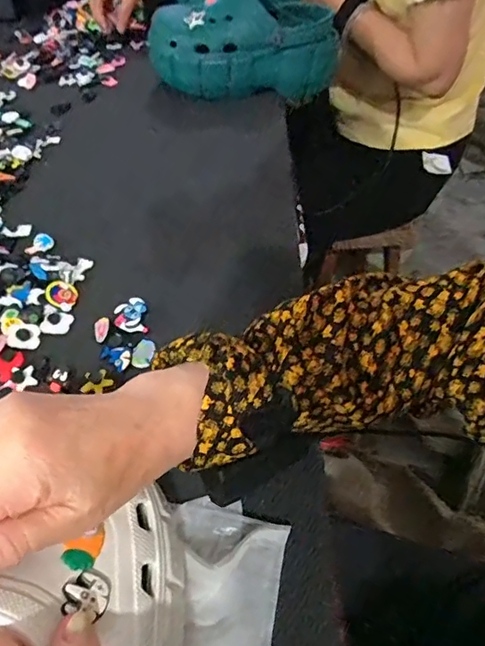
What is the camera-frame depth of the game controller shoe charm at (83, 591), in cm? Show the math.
Edges: (93, 568), (93, 622)
Actual size across the line of sight ≈ 2.6 cm
Size in pixels = 622 - 568 = 54 px
Focal length ≈ 500 px
Depth = focal length · actual size / size in pixels = 500 · 2.6 / 54 = 24.1 cm
